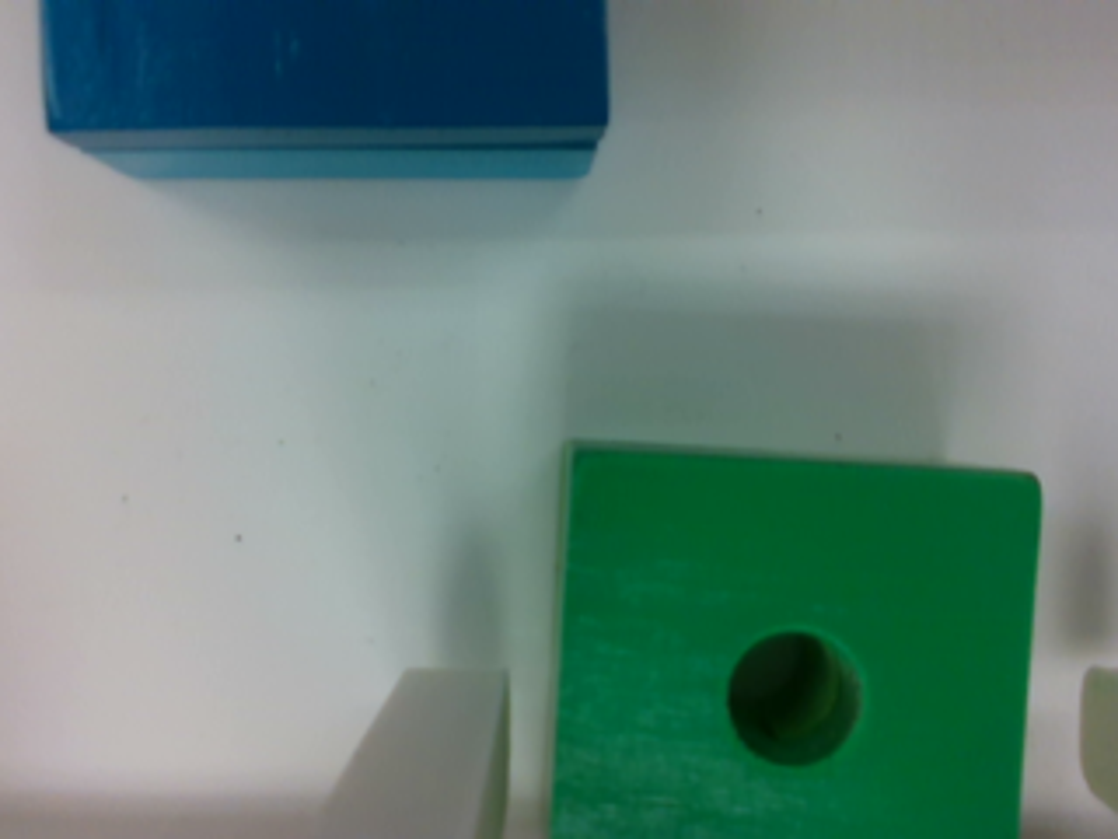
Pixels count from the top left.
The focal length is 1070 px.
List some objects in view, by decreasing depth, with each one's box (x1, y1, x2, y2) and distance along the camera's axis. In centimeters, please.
- green block: [552, 447, 1041, 839], 15.4 cm
- blue block: [42, 0, 608, 157], 13.0 cm

